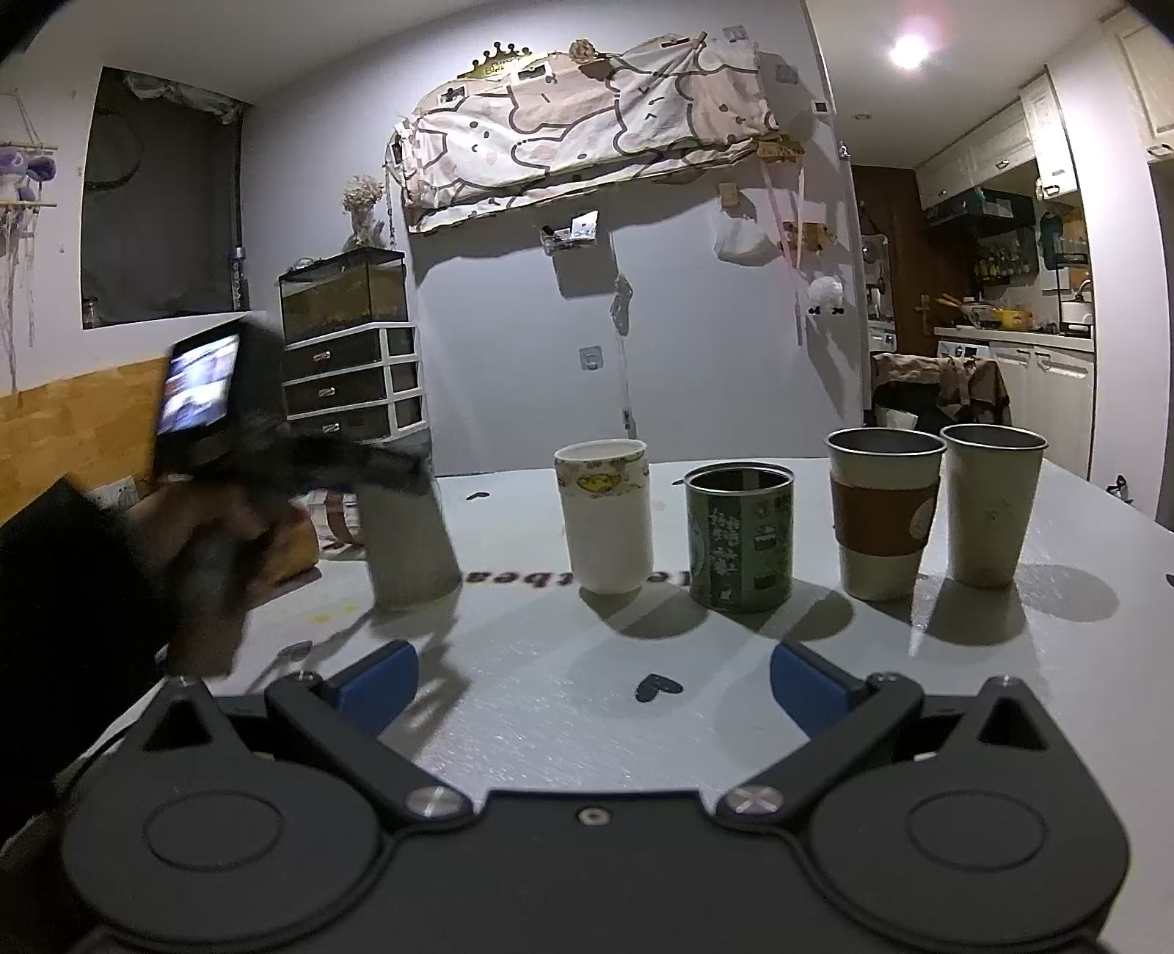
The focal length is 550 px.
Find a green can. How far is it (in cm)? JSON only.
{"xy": [739, 505], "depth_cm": 31.6}
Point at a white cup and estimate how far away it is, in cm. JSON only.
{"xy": [601, 475], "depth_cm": 34.4}
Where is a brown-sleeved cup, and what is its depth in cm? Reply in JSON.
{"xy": [886, 472], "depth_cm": 28.8}
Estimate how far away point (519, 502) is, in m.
0.629
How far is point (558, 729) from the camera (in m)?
0.251
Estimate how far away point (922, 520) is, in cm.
29.4
